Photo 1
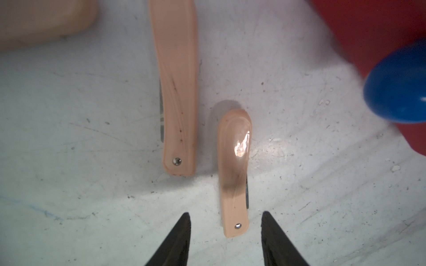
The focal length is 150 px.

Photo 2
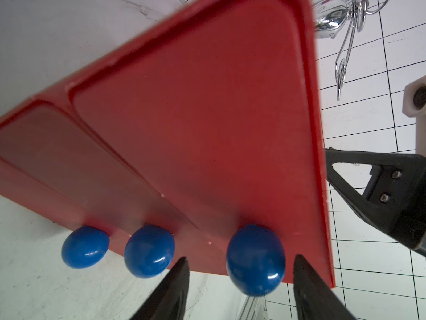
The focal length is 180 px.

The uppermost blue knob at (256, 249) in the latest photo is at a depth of 0.083 metres.
